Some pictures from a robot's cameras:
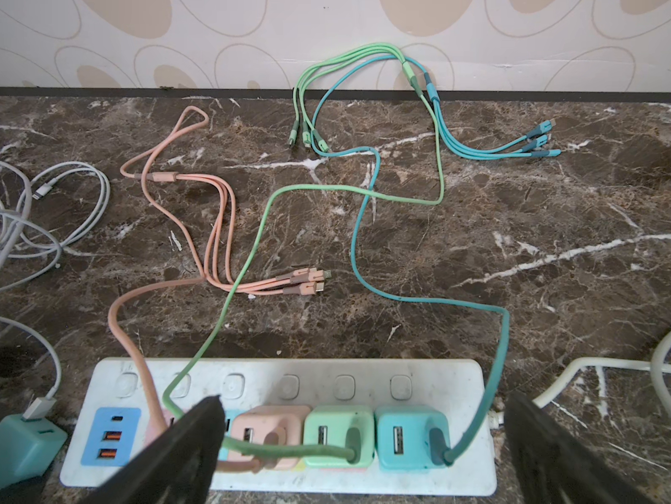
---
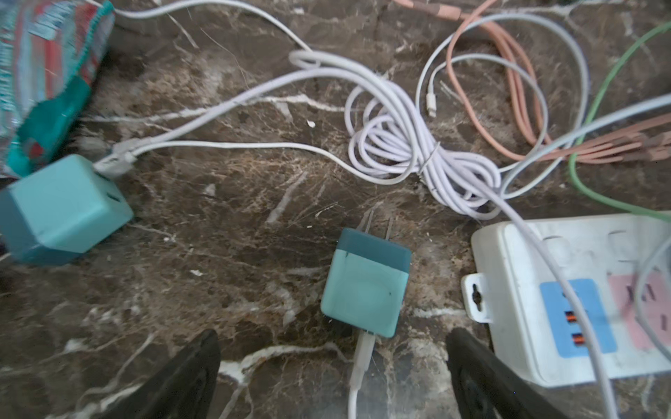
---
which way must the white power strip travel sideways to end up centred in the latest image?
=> left
